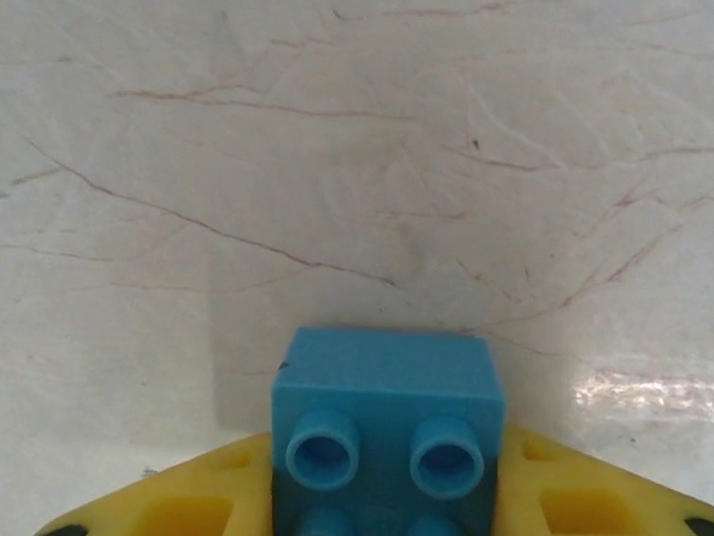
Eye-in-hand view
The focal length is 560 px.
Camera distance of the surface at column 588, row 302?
around 9.0 cm

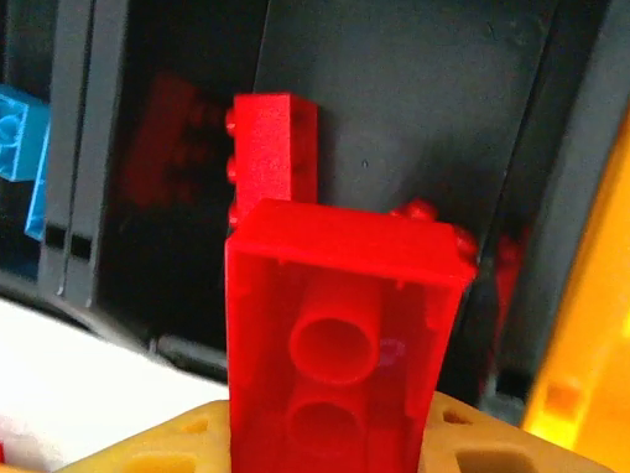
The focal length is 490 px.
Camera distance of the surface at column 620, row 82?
around 8.9 cm

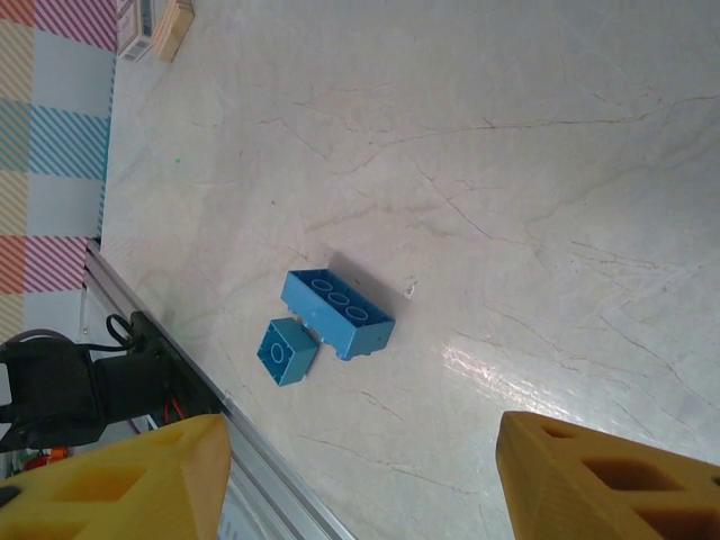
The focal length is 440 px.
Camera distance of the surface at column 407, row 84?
around 23.6 cm

